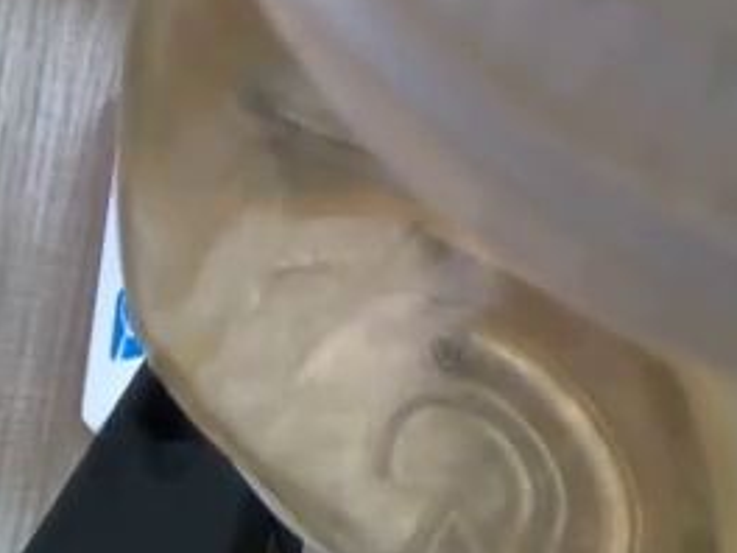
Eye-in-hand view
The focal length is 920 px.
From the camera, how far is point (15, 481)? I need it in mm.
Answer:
231mm
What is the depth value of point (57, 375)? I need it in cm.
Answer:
24.0cm
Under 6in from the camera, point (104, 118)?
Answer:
no
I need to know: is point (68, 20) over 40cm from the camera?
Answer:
no
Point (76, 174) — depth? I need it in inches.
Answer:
9.9in
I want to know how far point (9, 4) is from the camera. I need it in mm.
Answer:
248mm
